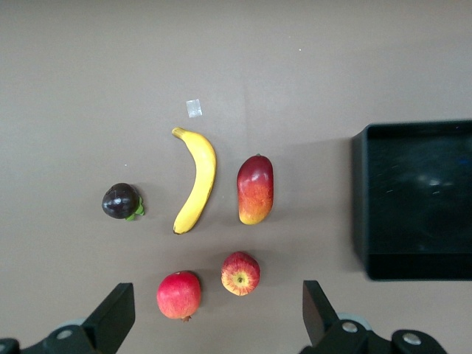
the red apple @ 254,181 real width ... 6 centimetres.
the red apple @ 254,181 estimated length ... 11 centimetres.
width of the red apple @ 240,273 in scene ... 7 centimetres.
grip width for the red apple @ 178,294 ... 7 centimetres.
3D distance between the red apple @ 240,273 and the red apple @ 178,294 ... 11 centimetres.
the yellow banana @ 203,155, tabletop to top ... 3 centimetres.
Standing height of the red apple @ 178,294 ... 7 centimetres.
